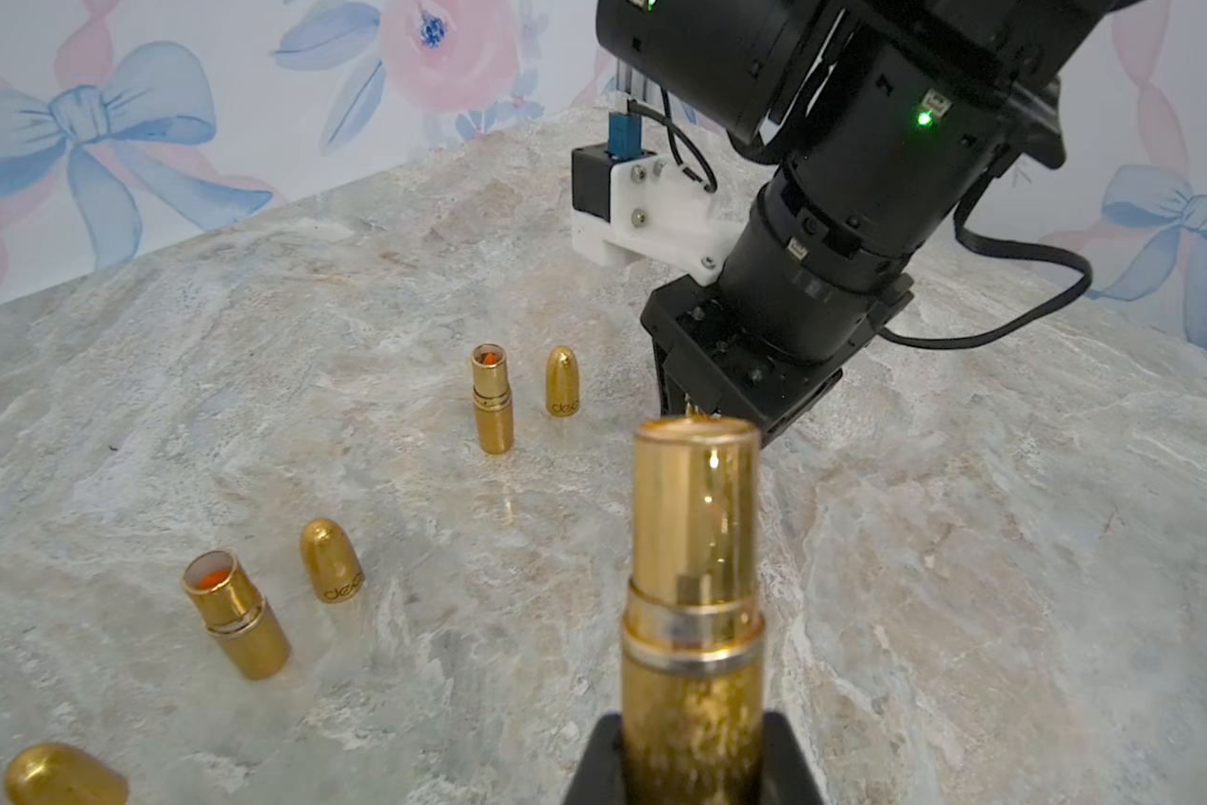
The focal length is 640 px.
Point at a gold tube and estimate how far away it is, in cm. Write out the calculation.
Position in the image: (690, 610)
Edge pixels: (623, 672), (762, 672)
Span in pixels = 762 - 623 = 139 px
Real span: about 1.7 cm
Depth = focal length * real span / span in pixels = 640 * 1.7 / 139 = 7.8 cm
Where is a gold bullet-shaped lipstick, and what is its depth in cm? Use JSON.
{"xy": [489, 358], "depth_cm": 31.4}
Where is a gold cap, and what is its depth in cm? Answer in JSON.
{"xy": [66, 791], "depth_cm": 19.8}
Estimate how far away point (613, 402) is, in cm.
38.3
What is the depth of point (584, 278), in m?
0.468
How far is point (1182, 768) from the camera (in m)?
0.273
